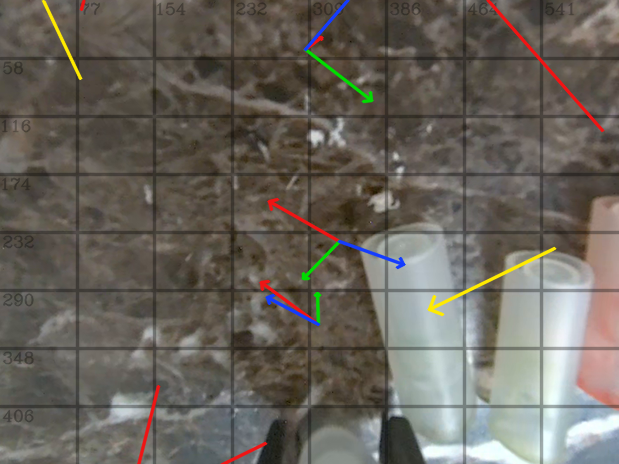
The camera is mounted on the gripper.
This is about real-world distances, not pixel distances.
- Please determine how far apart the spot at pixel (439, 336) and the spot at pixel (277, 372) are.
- Looks like 3.5 cm.
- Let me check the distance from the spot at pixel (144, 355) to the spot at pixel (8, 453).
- It comes to 3.9 cm.
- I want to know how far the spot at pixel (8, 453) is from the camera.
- Close to 11.2 cm.
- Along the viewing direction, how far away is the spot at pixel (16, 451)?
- The spot at pixel (16, 451) sits about 11.2 cm away.
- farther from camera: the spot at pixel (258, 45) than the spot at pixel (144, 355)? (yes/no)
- No.
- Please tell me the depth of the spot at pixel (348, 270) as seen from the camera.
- Roughly 9.5 cm.
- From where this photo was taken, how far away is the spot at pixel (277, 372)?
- 10.4 cm.
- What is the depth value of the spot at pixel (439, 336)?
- 9.0 cm or so.
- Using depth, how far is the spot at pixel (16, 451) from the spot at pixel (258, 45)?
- It comes to 9.7 cm.
